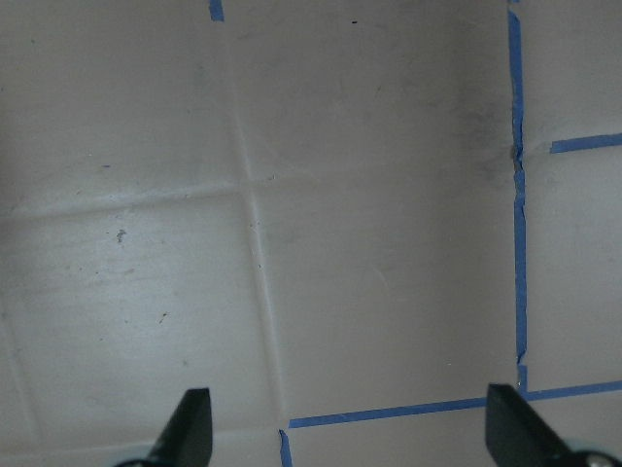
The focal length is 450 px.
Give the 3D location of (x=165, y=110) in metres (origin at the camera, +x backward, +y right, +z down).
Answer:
(-0.388, -0.126, -0.106)

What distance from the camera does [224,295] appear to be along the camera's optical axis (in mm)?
425

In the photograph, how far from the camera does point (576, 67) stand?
38.0 cm

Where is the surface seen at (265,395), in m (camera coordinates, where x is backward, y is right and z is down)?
(-0.449, -0.047, 0.161)

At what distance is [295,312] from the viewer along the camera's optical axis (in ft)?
1.409

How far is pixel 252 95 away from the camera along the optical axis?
0.385 metres

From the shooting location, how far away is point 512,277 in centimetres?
42.2

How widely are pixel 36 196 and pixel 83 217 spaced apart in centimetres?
4.4

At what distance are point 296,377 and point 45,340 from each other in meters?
0.246

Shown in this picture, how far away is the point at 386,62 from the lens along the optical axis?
37.9 centimetres

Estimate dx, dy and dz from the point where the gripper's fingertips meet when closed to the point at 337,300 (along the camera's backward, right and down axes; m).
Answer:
(-0.267, 0.012, 0.005)

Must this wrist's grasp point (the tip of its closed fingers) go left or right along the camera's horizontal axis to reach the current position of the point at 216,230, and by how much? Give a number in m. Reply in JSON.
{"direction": "left", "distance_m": 0.100}

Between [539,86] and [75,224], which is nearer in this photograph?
[539,86]

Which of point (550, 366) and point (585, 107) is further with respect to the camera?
point (550, 366)

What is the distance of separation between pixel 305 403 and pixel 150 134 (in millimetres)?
294

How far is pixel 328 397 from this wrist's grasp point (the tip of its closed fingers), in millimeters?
308

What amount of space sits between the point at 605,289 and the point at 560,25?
241 millimetres

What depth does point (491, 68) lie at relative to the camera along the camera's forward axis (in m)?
0.380

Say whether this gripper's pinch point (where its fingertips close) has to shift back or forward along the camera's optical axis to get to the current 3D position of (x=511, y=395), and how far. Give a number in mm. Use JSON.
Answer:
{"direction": "back", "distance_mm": 26}

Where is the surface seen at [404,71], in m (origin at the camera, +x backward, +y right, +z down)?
(-0.380, 0.077, -0.136)

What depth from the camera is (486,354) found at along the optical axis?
439mm

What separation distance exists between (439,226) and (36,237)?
0.368 metres

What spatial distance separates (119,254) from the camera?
416 mm

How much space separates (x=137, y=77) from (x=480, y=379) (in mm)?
422

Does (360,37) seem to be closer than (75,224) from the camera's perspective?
Yes
